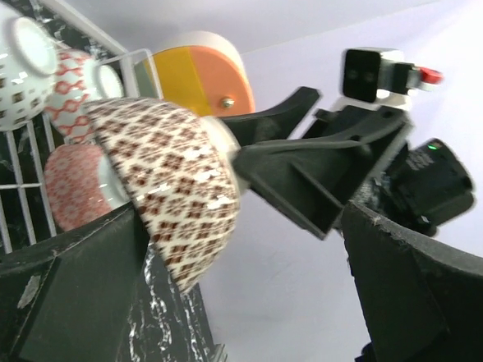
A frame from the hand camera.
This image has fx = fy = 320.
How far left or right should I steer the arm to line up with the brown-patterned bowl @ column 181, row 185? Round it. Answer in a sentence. Seen from the wrist camera, the brown-patterned bowl @ column 181, row 185 is offset from the fingertips by 3 centimetres left.
